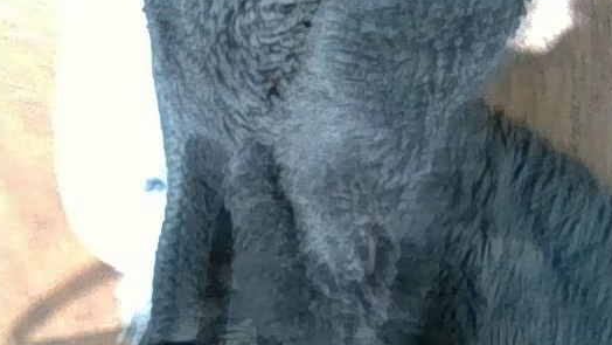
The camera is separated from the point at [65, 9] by 17.5 cm.
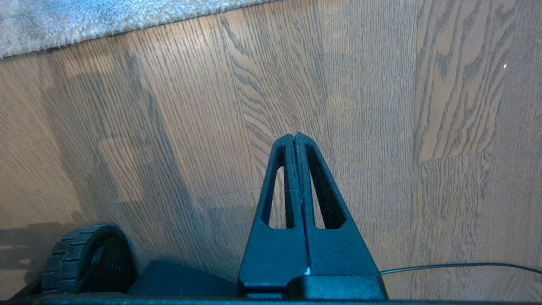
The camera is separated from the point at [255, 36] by 36.2 cm.
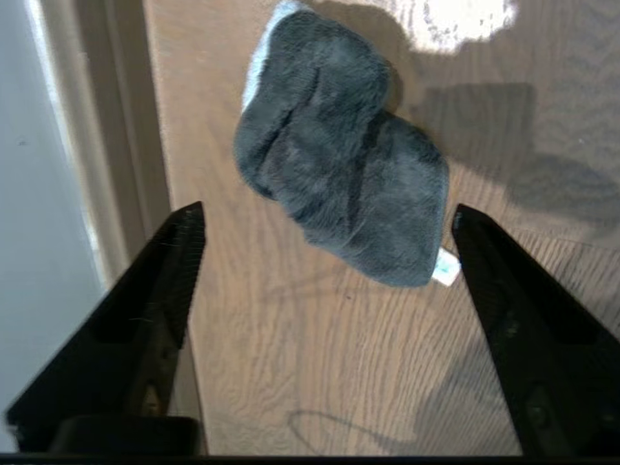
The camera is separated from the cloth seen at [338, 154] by 19.1 cm.
